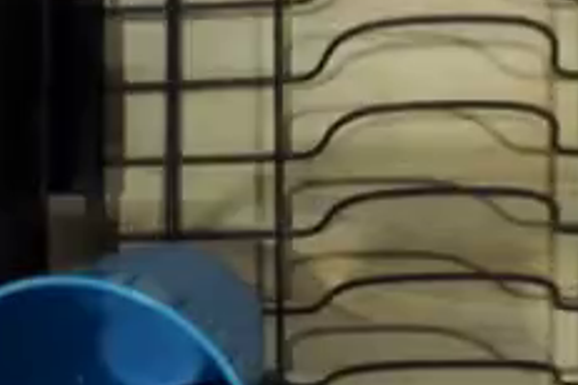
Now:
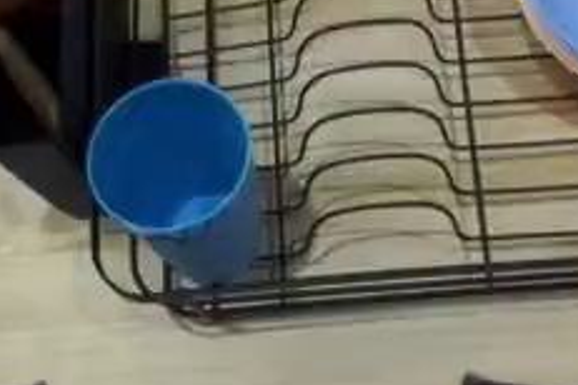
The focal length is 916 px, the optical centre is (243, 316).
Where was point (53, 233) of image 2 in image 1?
out of view
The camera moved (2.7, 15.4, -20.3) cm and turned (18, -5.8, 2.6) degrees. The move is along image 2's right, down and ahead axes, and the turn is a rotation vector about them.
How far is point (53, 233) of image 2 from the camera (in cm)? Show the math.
In image 1: out of view, so can't triangulate
Estimated depth ≈ 54.3 cm
